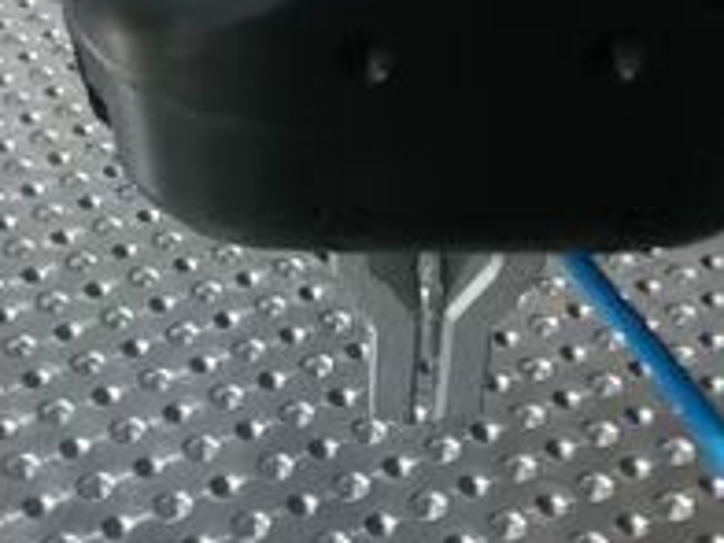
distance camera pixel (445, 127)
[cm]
8.6 centimeters
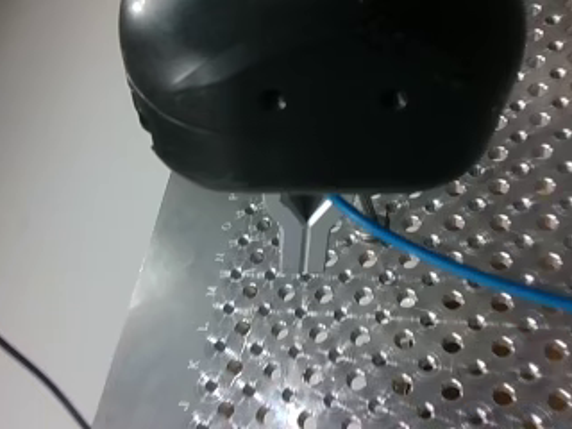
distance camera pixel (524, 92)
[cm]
29.7 centimeters
